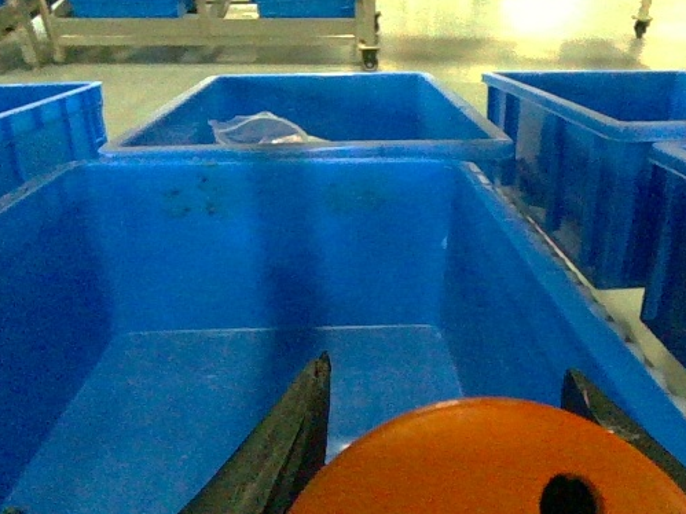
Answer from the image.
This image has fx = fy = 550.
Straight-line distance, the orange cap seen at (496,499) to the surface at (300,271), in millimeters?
I get 428 millimetres.
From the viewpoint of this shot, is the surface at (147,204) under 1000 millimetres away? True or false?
true
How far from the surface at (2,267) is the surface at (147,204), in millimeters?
My estimate is 128 millimetres.
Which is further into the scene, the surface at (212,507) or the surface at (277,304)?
The surface at (277,304) is the more distant one.
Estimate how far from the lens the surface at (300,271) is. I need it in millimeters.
481 millimetres from the camera.
